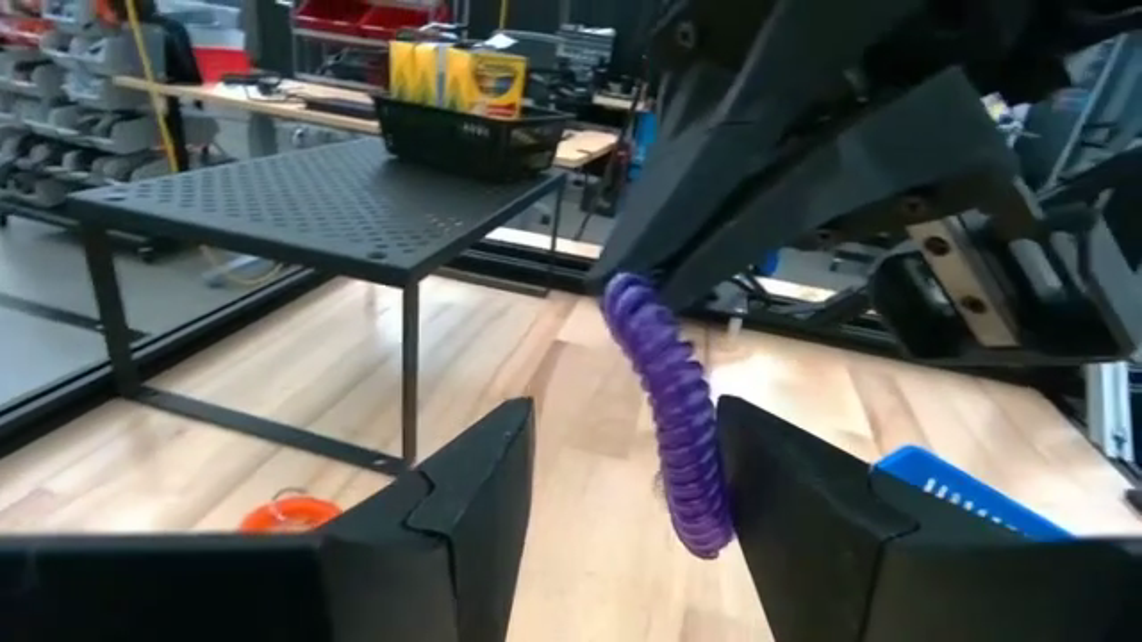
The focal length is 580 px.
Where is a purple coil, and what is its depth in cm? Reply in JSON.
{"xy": [645, 327], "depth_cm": 9.7}
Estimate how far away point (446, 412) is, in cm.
41.8
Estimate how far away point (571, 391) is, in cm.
46.4
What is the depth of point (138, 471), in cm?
32.9
